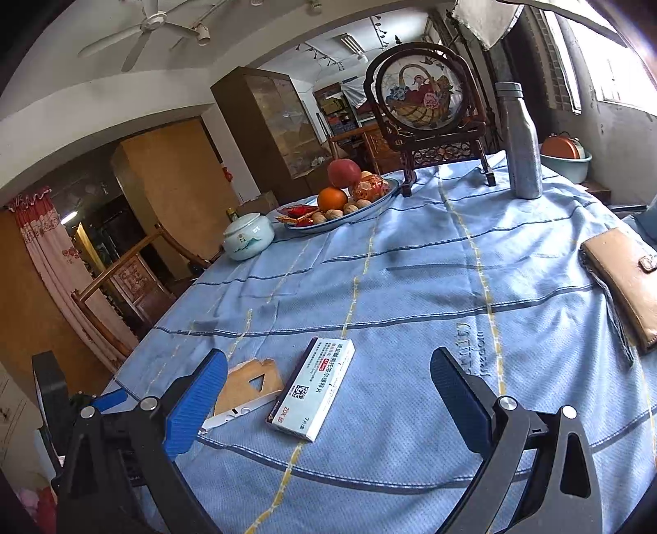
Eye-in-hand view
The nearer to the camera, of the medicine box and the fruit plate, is the medicine box.
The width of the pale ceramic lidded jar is 0.136 metres.
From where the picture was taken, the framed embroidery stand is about 0.441 metres away.
